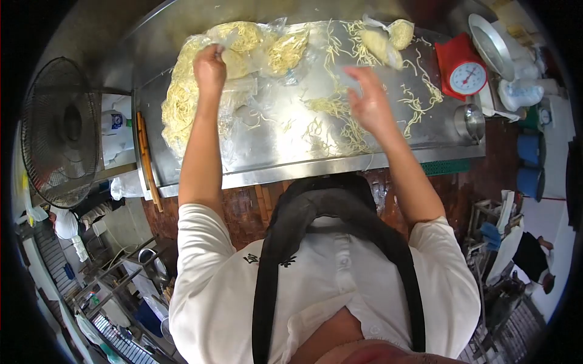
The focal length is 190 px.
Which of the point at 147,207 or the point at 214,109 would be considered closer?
the point at 214,109

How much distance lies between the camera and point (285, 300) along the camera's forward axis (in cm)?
18.1

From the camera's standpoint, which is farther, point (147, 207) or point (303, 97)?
point (147, 207)

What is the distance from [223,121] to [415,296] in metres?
0.665

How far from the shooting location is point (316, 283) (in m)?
0.200

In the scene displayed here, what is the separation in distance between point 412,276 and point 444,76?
83.7 centimetres

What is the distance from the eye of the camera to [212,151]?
0.357 m

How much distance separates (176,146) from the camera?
62.9cm

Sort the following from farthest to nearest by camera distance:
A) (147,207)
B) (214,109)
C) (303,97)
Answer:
(147,207)
(303,97)
(214,109)

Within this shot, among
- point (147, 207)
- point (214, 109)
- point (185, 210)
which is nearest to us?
point (185, 210)

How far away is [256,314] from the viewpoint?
0.163 metres

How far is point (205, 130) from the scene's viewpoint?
0.344m

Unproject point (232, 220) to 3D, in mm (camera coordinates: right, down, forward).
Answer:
(-566, 322, 1597)

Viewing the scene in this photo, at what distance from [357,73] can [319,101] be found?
0.337 metres

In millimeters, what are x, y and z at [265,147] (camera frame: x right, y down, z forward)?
(-109, -132, 665)

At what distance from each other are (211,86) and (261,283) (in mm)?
372

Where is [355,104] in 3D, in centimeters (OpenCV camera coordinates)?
(10.6, -14.3, 30.1)

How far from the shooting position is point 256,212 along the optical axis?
1.603 m

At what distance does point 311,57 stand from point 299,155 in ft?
1.216

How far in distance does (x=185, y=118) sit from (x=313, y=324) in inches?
28.12

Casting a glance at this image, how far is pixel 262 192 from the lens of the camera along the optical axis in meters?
1.566

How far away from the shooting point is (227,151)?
605 mm
